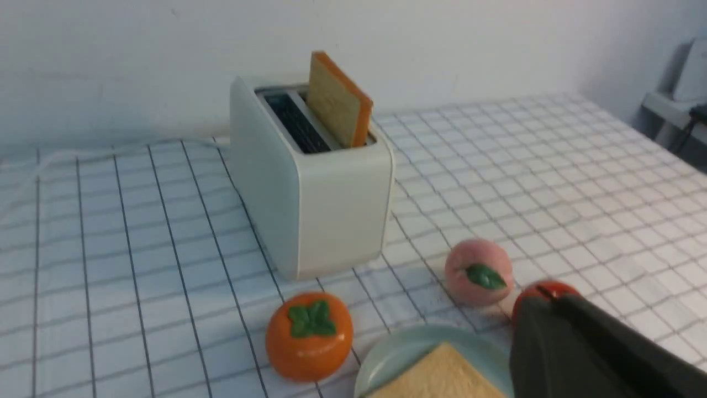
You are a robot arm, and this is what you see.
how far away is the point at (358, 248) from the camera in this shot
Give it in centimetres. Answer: About 56.8cm.
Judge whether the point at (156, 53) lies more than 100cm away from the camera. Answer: No.
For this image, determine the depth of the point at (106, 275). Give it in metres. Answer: About 0.537m.
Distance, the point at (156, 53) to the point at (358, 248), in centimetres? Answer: About 41.4cm.
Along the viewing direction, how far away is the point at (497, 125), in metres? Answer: About 0.945m.
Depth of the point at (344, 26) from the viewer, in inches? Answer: About 31.2in.
